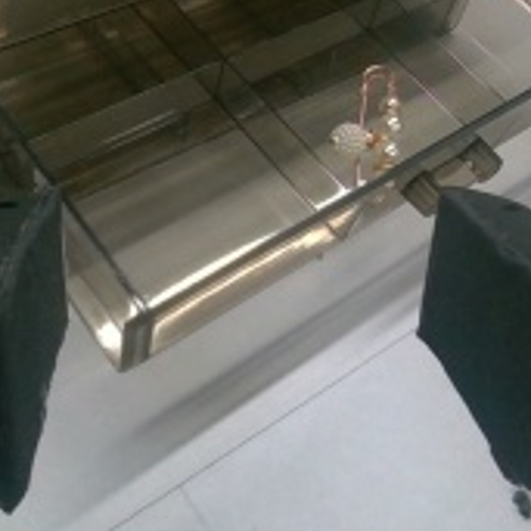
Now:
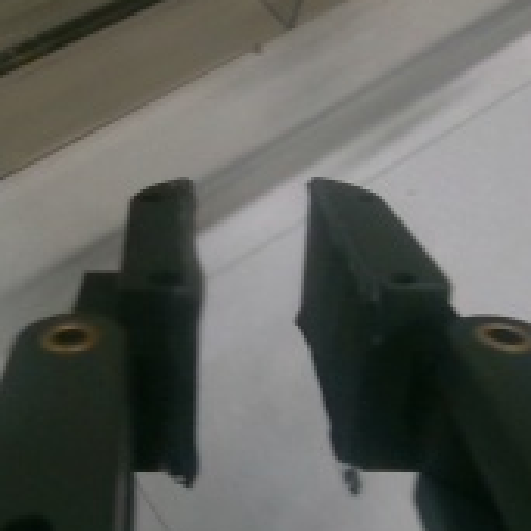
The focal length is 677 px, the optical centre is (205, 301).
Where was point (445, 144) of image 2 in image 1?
hidden
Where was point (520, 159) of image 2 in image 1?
hidden
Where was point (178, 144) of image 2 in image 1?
[256, 312]
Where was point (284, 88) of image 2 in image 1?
[332, 267]
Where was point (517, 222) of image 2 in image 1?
hidden
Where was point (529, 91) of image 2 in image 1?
hidden
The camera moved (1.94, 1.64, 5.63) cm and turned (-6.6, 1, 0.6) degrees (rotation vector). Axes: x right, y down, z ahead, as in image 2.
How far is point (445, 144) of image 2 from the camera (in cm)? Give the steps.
In image 1: hidden, so can't triangulate
Estimated depth ~ 17.3 cm
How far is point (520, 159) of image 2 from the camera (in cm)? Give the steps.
In image 1: hidden, so can't triangulate
Estimated depth ~ 17.4 cm
